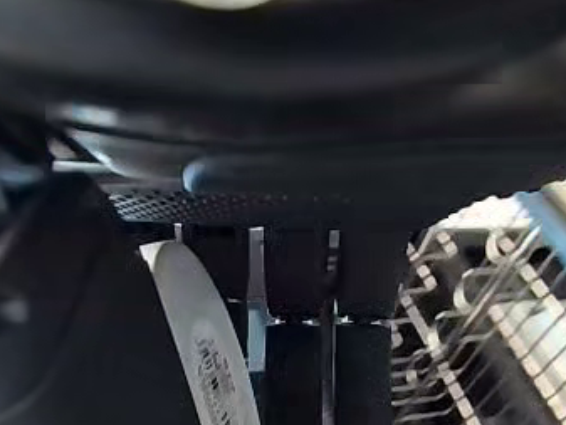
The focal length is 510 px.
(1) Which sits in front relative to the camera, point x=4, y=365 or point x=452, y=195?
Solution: point x=4, y=365
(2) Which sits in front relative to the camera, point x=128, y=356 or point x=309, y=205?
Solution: point x=128, y=356
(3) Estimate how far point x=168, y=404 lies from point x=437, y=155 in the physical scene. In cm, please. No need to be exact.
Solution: roughly 5 centimetres
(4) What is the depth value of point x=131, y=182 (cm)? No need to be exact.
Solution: roughly 7 centimetres
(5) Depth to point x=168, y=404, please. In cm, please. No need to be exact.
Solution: roughly 7 centimetres
